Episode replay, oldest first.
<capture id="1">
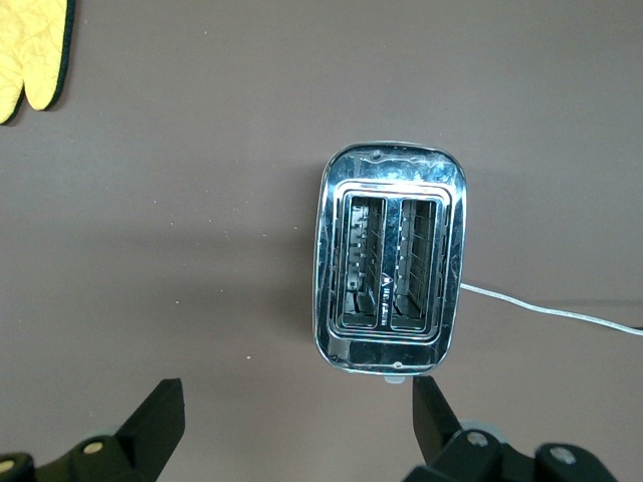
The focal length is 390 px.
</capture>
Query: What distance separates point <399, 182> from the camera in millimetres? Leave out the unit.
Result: 393
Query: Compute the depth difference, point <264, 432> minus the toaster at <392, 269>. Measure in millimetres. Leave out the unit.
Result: 217
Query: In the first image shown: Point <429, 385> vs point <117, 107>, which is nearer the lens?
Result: point <429, 385>
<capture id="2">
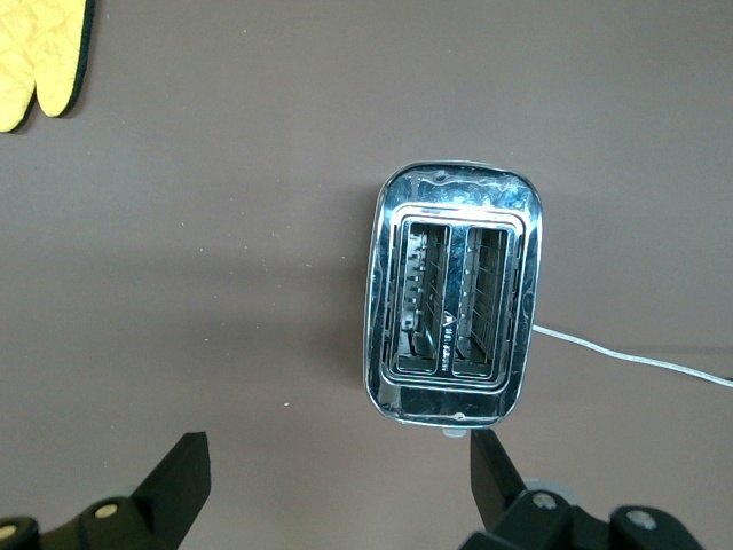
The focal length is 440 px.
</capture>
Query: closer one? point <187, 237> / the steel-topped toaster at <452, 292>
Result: steel-topped toaster at <452, 292>
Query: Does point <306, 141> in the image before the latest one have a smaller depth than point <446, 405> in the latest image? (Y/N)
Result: N
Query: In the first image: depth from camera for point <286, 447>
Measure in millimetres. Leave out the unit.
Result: 628
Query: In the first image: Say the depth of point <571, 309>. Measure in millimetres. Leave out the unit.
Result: 583
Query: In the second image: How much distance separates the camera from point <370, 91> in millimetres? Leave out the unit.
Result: 559
